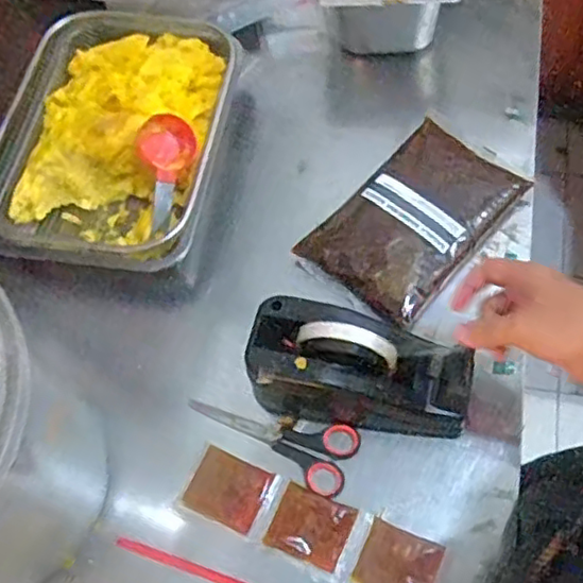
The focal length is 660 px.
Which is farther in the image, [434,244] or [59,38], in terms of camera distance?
[59,38]

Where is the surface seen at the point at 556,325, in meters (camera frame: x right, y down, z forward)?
(0.184, 0.023, 0.436)

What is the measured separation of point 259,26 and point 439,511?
594 millimetres

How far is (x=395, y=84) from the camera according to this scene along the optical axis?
815 millimetres

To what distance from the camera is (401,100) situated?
818 millimetres

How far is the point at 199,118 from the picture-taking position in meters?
0.74

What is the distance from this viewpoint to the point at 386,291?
2.113ft

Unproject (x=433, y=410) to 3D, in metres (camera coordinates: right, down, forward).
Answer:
(0.124, 0.104, 0.559)

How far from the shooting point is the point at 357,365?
547 millimetres

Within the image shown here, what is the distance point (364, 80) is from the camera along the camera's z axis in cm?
82.6

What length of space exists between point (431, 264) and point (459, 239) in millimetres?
41

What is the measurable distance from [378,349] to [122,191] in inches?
14.05

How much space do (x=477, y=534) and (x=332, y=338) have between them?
0.700 ft

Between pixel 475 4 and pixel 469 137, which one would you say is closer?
pixel 469 137

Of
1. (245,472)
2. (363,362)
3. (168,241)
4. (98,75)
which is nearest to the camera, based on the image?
(363,362)

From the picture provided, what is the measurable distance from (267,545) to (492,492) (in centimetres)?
20.2

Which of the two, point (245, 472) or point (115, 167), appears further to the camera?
point (115, 167)

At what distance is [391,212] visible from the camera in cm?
67.4

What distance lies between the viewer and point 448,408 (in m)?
0.56

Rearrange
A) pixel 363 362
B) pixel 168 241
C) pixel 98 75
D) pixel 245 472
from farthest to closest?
pixel 98 75, pixel 168 241, pixel 245 472, pixel 363 362

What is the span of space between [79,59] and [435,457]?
0.58 meters

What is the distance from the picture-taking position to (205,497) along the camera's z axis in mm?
593

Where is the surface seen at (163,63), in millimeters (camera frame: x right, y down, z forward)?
(-132, -242, 748)
